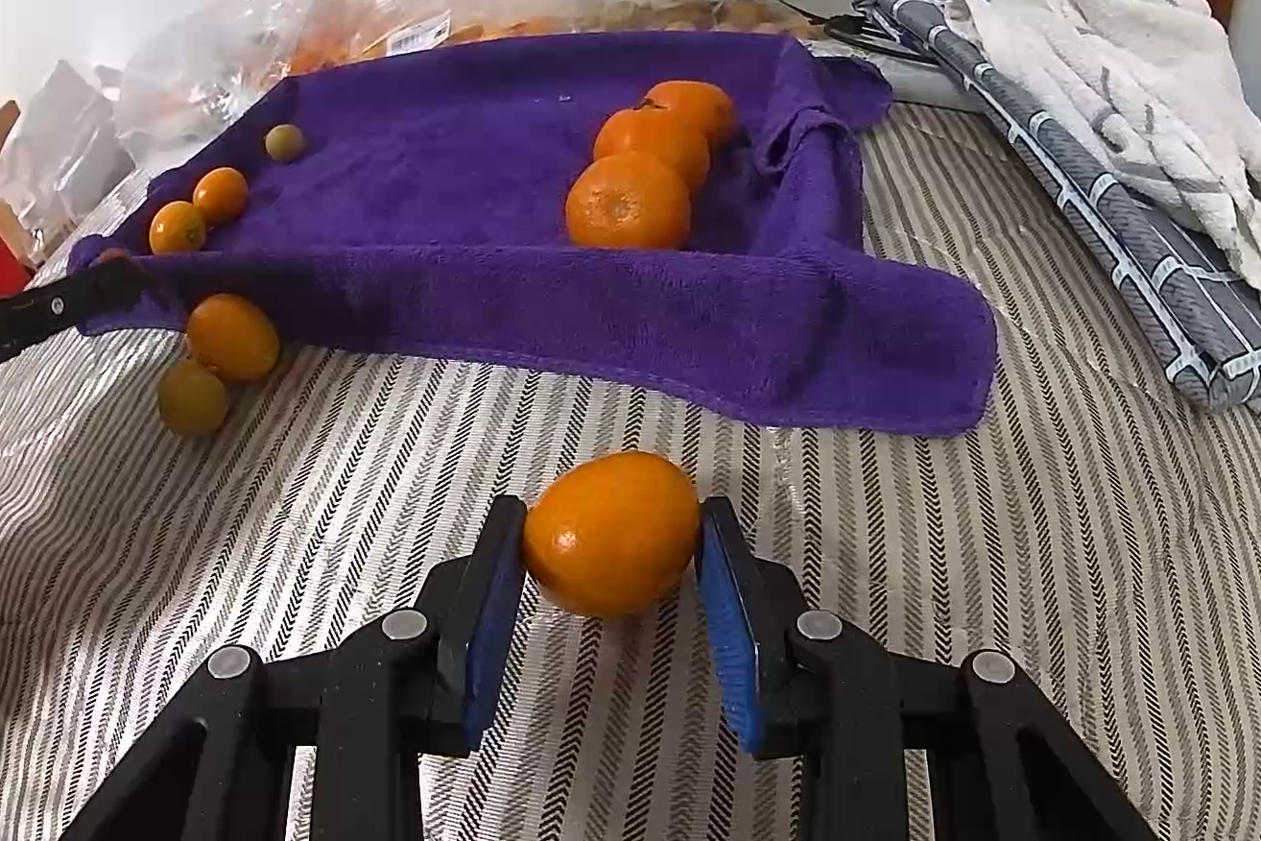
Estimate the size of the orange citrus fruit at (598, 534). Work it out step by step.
Physical size ≈ 3.2 cm
Endpoints: (524, 534), (699, 534)
Apparent size = 699 − 524 = 175 px
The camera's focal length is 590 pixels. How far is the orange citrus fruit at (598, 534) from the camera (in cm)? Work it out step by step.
Distance from the camera = focal length × physical size ÷ apparent size = 590 × 3.2 ÷ 175 = 10.8 cm
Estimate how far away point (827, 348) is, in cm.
14.0
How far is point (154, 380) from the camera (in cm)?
19.4
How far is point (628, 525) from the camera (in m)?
0.101
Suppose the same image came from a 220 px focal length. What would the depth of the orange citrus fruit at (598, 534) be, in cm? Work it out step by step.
Distance from the camera = focal length × physical size ÷ apparent size = 220 × 3.2 ÷ 175 = 4.0 cm
